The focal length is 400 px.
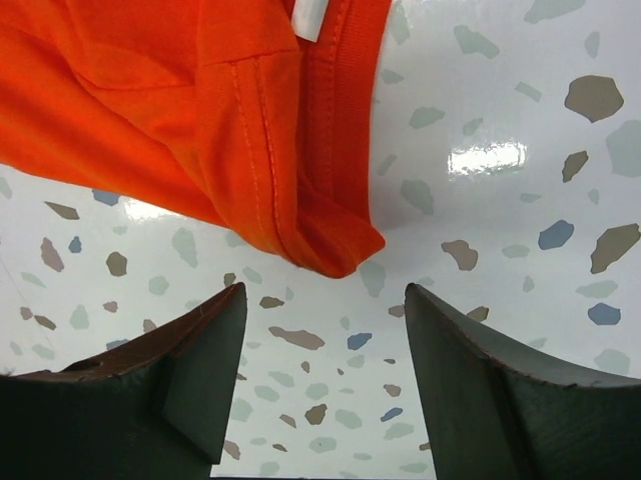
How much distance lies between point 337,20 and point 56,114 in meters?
0.132

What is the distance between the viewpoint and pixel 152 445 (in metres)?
0.071

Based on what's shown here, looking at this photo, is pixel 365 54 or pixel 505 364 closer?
pixel 505 364

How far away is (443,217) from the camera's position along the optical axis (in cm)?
17.6

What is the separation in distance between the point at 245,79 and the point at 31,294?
19.9cm

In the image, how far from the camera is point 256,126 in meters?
0.137

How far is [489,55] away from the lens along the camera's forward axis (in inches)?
5.76

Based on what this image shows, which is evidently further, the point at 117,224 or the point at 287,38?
the point at 117,224

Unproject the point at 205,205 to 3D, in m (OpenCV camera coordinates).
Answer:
(-0.057, -0.019, 0.183)

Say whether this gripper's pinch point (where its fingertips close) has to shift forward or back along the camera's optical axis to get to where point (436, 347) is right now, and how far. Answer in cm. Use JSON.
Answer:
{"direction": "back", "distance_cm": 4.0}

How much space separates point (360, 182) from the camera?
0.558 ft

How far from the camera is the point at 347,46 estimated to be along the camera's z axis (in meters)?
0.145

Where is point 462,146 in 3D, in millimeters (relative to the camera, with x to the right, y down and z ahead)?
(55, -41, 162)

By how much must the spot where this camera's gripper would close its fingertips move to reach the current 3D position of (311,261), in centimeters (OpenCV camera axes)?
(-0.5, -1.2, 1.0)

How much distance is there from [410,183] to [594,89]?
0.250ft

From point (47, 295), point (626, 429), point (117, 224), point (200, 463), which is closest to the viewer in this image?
point (626, 429)

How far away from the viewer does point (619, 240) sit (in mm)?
170

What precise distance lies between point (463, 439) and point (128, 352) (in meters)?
0.075

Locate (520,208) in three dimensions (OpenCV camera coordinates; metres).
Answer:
(0.083, -0.016, 0.170)

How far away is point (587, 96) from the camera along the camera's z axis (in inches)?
5.82

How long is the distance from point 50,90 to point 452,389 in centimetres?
19.7

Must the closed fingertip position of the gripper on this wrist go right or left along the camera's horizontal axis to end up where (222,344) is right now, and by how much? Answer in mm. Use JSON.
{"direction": "left", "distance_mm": 30}

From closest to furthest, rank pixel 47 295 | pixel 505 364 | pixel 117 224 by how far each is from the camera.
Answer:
pixel 505 364 < pixel 117 224 < pixel 47 295

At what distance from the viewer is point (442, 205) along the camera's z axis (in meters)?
0.174

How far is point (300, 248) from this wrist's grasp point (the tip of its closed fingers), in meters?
0.020
